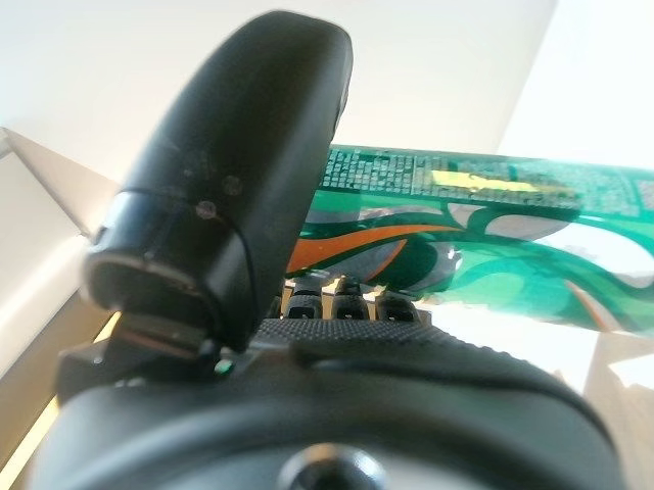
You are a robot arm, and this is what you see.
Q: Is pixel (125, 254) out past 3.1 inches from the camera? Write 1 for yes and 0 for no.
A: 0
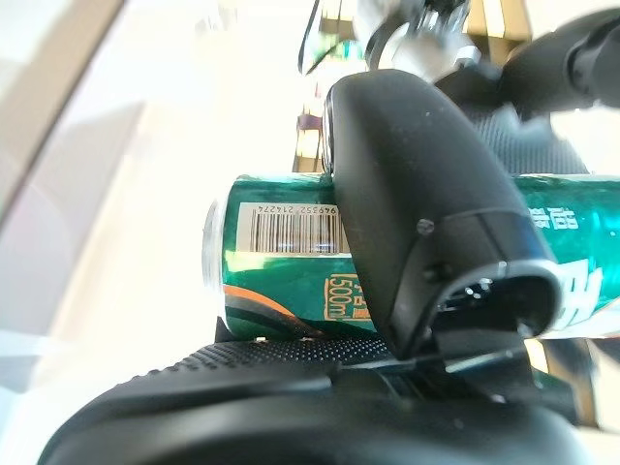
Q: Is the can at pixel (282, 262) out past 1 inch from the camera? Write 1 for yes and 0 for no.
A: 1
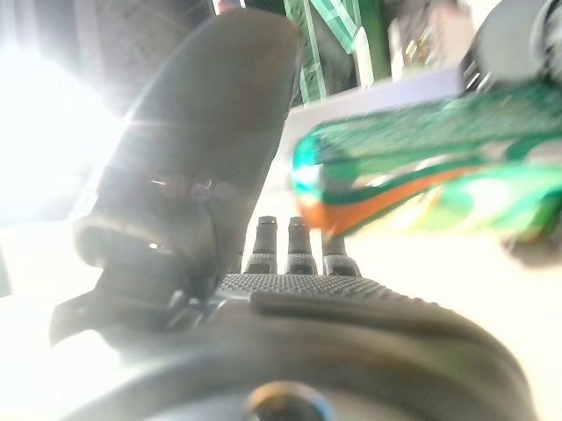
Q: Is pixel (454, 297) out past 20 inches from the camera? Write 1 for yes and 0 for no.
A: 0
